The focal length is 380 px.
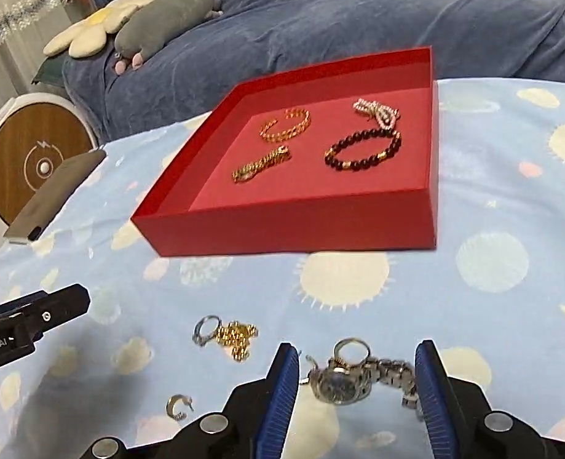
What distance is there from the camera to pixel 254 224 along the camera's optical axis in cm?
26.0

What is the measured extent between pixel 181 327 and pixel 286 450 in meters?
0.126

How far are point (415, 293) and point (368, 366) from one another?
53 mm

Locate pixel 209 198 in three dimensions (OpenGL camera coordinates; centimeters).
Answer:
(-7.3, 3.1, -36.9)

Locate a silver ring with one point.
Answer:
(351,347)

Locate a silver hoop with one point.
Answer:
(206, 331)

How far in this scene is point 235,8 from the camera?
1.228 m

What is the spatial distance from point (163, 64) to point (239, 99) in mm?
766

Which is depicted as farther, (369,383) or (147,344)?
(147,344)

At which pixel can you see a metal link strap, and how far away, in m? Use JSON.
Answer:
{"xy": [393, 372], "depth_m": 0.181}

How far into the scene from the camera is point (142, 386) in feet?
0.778

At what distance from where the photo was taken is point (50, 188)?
59.3cm

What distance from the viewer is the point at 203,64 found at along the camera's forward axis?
3.201ft

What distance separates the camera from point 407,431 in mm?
156

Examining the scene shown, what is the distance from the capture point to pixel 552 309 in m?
0.165

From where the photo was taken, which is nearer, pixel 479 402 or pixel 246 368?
pixel 479 402

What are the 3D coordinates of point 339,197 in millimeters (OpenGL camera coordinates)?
(33, 19, -218)

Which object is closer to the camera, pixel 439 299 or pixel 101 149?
pixel 439 299

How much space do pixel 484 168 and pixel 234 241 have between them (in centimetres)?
19.8

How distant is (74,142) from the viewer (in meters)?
1.183
